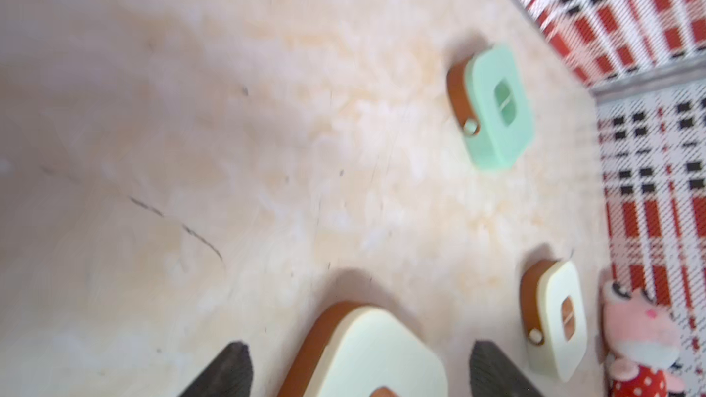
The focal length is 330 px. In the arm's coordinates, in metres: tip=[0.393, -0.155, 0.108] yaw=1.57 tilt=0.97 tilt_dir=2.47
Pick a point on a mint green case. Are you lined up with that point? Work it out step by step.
Mint green case: at (497, 144)
Going straight down, the gripper lands at: (232, 318)
Gap right in the image ~ 0.222 m
Gap up in the image ~ 0.121 m
Image right, in the arm's axes = (cos(yaw), sin(yaw)) = (cos(1.57), sin(1.57)) = (0.001, 1.000)
Image up, in the arm's axes = (-sin(yaw), cos(yaw)) = (-1.000, 0.001)
Move = gap right * image right + gap up * image up = 0.222 * (0.001, 1.000) + 0.121 * (-1.000, 0.001) = (-0.121, 0.222) m
Goal = tip + move = (0.393, -0.155) + (-0.121, 0.222) = (0.272, 0.067) m
Distance to move = sqrt((-0.121)**2 + 0.222**2) = 0.253 m
Lined up (within 0.02 m)? 0.253 >= 0.02, so no
